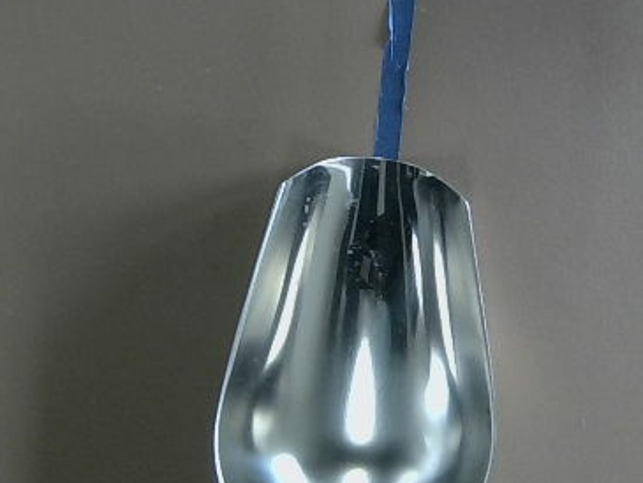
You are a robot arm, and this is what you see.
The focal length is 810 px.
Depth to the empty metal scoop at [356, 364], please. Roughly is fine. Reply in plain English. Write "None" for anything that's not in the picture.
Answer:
The camera is 30cm from the empty metal scoop at [356, 364].
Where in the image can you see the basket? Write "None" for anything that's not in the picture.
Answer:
None
